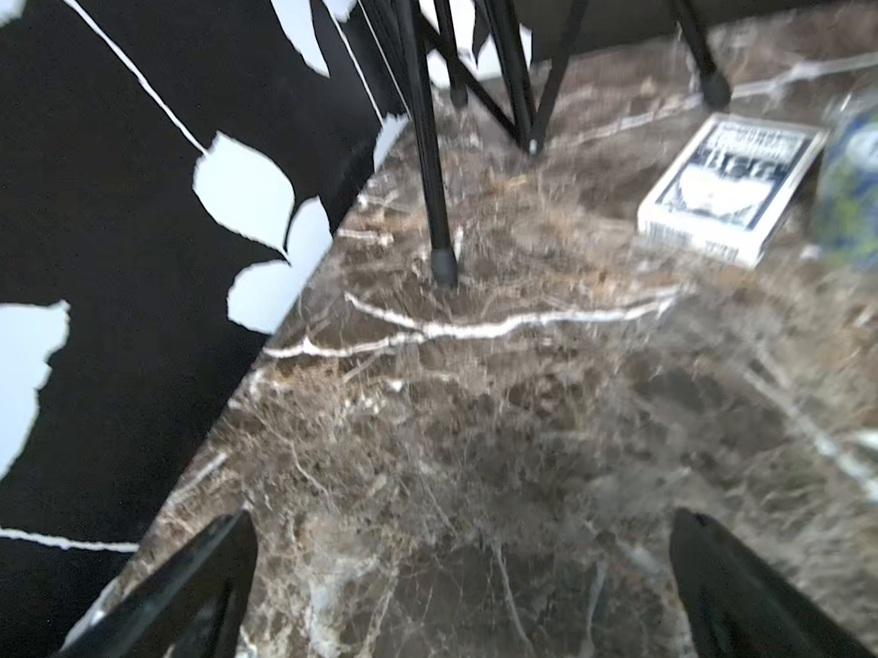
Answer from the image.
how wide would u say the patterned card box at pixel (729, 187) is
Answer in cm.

7.2

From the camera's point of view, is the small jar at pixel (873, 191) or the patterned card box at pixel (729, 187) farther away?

patterned card box

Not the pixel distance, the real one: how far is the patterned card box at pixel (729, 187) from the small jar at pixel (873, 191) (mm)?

66

